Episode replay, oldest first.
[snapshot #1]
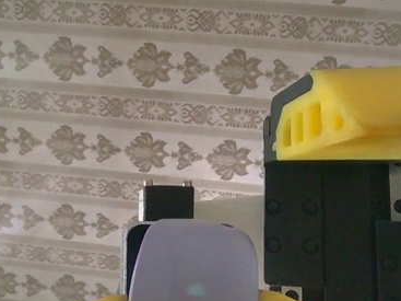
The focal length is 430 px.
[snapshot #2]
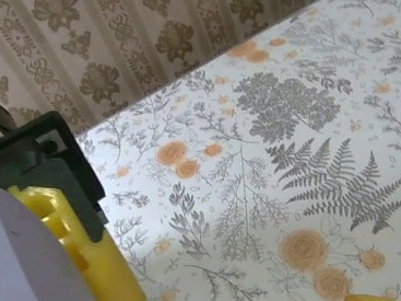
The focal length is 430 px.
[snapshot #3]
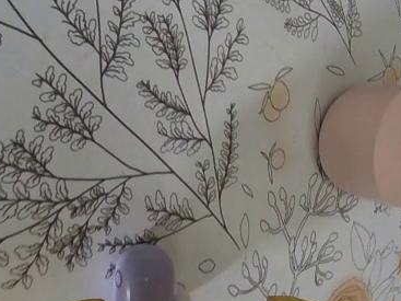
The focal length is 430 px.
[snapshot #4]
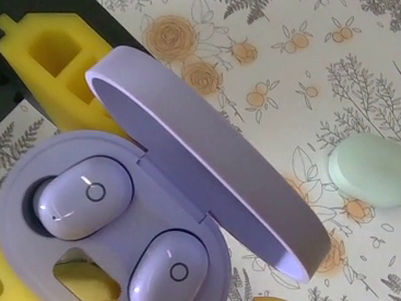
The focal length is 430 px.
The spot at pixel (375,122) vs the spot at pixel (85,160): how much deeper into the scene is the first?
Approximately 22 cm.
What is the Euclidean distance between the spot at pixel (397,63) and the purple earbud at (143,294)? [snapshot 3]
Straight line: 14 cm.
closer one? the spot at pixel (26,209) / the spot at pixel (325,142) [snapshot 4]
The spot at pixel (26,209), by the look of it.
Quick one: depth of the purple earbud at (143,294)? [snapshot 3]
11 cm or so.
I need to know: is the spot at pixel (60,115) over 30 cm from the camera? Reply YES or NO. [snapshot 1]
YES
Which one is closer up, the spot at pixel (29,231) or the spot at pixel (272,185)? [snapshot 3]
The spot at pixel (29,231) is closer to the camera.
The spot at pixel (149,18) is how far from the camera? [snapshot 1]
Maybe 64 cm.
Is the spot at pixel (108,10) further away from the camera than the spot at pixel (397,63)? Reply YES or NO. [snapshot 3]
NO
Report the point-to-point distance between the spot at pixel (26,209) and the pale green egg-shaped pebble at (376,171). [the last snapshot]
Straight line: 24 cm.
